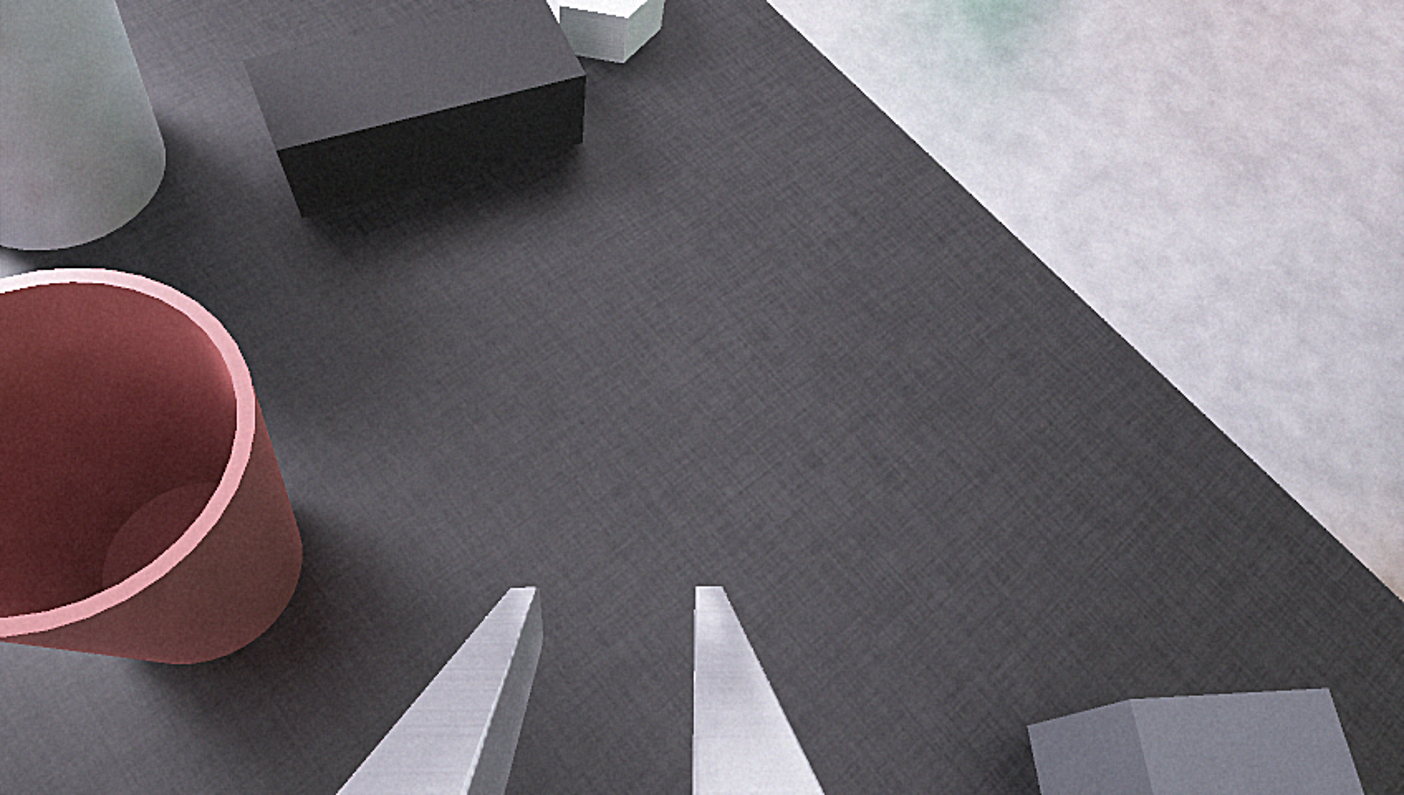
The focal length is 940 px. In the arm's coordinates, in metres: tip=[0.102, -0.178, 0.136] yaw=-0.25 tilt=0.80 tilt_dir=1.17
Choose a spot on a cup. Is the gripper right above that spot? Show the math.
Cup: pixel (133, 474)
Where the gripper would land if lowered straight down: (580, 738)
Offset right in the picture ≈ -0.109 m
Offset up in the picture ≈ 0.057 m
Picture right, in the arm's axes = (cos(yaw), sin(yaw)) = (cos(-0.25), sin(-0.25)) = (0.969, -0.247)
Picture up, in the arm's axes = (-sin(yaw), cos(yaw)) = (0.247, 0.969)
Move = offset right × picture right + offset up × picture up = -0.109 × (0.969, -0.247) + 0.057 × (0.247, 0.969) = (-0.092, 0.082) m
New position = tip + move = (0.102, -0.178) + (-0.092, 0.082) = (0.010, -0.096) m
Length of the move = √((-0.092)² + 0.082²) = 0.123 m
Lined up (within 0.02 m)? 0.123 ≥ 0.02, so no
